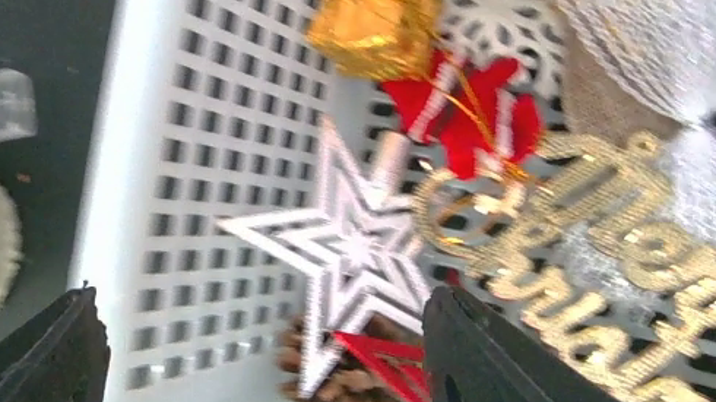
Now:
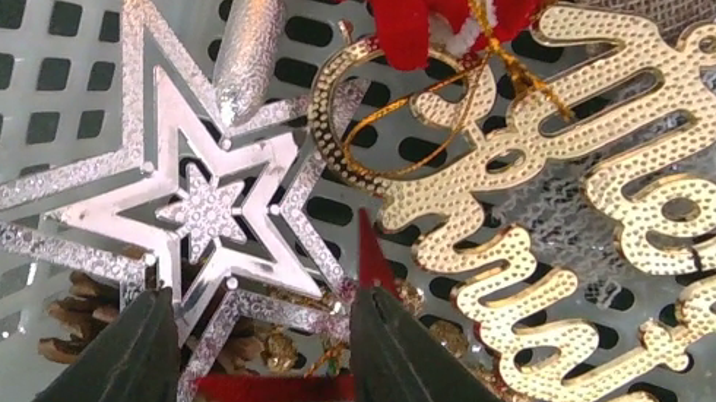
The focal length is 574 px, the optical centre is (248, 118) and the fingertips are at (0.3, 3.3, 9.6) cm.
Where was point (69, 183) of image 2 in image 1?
[290, 219]
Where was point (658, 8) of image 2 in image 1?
[617, 127]
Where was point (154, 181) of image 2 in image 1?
[331, 227]
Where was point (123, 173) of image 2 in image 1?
[315, 219]
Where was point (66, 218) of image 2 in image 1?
[287, 238]
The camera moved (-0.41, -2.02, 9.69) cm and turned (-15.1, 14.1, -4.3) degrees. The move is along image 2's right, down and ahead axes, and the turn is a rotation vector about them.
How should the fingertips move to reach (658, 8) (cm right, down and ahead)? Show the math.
In image 1: (617, 127)
Lens distortion: small
With the camera's turn undone = (617, 127) rotated by (15.1, -14.1, 4.3) degrees = (451, 1)
Parallax in x = 451 - 658 = -207 px
Pixels from centre = 451 - 248 = 203 px
Depth = (focal length · move right - pixels from centre · move ahead) / parallax = (574 · (-0.41) - 203 · 9.69) / (-207) = (-235.34 - 1967.07) / (-207) = -2202.41 / (-207) = 10.6 cm
Right of the camera = (x - centre x) · depth / focal length = (658 - 248) · 10.6 / 574 = 7.6 cm
Down from the camera = (y - centre y) · depth / focal length = (8 - 118) · 10.6 / 574 = -2.0 cm
From the fingertips = (right, down, depth) - fingertips = (7.6, -2.0, 10.6) - (0.3, 3.3, 9.6) = (7.3, -5.3, 1.0) cm
If I closed now, would that point be between the fingertips? no
